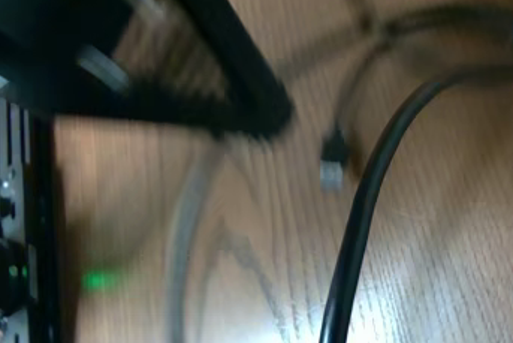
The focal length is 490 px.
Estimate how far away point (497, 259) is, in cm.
23.3
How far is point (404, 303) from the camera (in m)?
0.252
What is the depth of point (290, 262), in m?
0.291
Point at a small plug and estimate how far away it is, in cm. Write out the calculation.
Location: (335, 152)
Edges: (335, 128), (335, 189)
Span in the image = 189 − 128 = 61 px
Actual span ≈ 3.8 cm
Distance = focal length × actual span ÷ span in the image = 490 × 3.8 ÷ 61 = 30.5 cm
